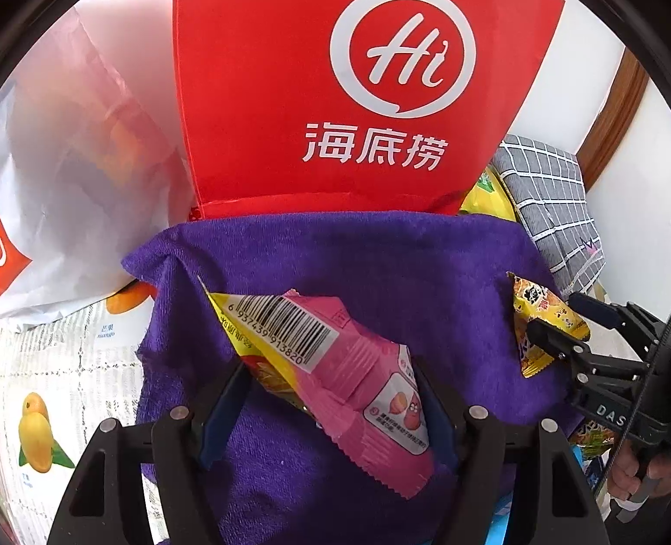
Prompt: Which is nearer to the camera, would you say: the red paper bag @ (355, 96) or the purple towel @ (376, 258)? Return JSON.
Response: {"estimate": "red paper bag"}

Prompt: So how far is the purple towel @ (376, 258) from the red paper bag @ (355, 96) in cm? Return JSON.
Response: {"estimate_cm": 12.1}

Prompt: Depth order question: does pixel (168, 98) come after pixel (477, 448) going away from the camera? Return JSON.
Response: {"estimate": true}

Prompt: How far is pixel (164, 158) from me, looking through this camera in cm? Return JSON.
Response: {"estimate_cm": 14.4}

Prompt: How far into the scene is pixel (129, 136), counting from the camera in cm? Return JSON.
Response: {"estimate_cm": 10.6}

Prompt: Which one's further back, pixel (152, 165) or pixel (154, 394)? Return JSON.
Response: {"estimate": "pixel (152, 165)"}

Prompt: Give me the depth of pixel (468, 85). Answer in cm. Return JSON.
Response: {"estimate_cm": 11.6}

